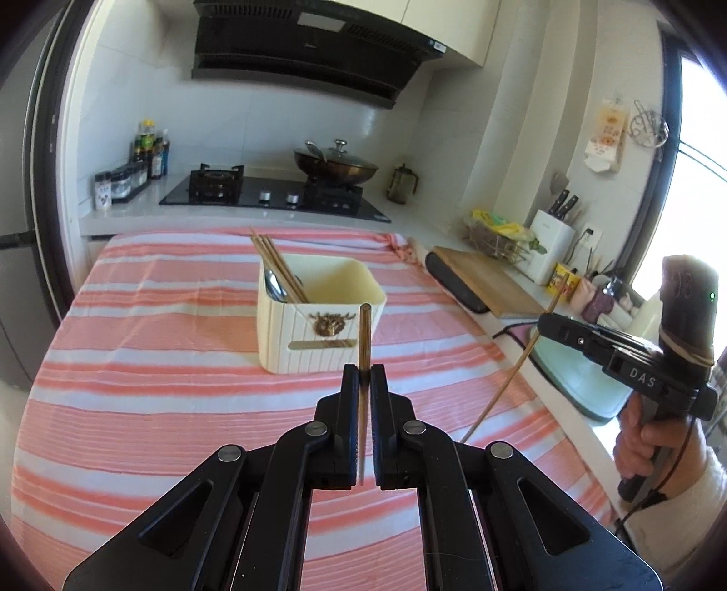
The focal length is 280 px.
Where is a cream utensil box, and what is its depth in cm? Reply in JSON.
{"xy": [299, 337], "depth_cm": 34.3}
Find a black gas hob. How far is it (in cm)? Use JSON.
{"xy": [223, 187], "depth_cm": 79.8}
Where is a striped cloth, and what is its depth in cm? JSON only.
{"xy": [152, 376], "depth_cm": 29.2}
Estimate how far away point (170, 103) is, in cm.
74.4
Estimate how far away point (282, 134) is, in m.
1.041
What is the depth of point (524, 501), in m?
0.044
